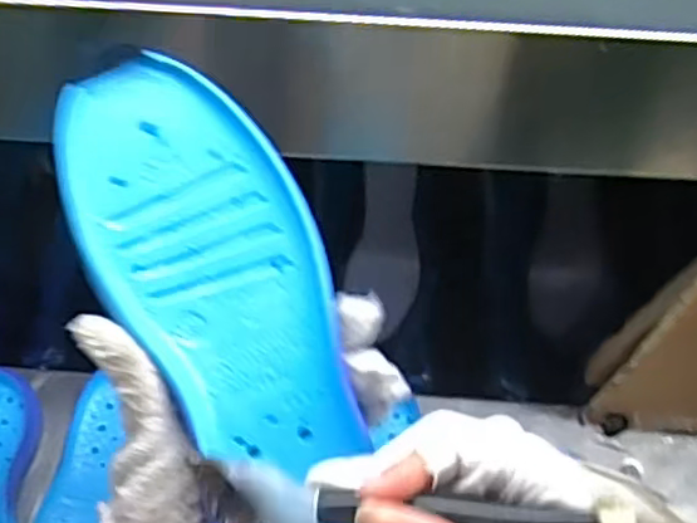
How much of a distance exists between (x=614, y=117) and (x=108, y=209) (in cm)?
58.9

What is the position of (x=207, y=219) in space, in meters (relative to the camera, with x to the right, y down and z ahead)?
(-0.063, -0.017, 0.342)

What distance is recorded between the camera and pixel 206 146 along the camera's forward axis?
341 mm

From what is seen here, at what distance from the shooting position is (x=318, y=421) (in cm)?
33.8

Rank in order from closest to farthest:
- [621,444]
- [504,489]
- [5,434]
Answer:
[504,489], [5,434], [621,444]

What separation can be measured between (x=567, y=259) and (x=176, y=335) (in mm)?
592

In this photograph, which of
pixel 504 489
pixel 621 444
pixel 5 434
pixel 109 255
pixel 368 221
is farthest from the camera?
pixel 368 221

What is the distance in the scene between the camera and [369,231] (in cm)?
84.4

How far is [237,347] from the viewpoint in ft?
1.108

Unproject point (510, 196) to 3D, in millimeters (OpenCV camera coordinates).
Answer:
(168, -63, 882)

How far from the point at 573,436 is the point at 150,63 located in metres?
0.569

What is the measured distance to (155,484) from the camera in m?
0.321

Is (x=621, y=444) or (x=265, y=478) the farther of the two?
(x=621, y=444)

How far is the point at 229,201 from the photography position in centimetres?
34.4

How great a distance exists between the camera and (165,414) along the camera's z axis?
0.320 m

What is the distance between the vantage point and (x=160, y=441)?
1.051 ft

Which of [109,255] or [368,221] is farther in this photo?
[368,221]

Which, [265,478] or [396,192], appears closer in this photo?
[265,478]

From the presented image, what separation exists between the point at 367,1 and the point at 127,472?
249 millimetres

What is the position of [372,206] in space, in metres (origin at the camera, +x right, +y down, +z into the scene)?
(0.021, -0.053, 0.849)

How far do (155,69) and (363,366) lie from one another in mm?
153

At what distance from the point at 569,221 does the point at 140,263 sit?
59.8 centimetres

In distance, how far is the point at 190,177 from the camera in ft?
1.116
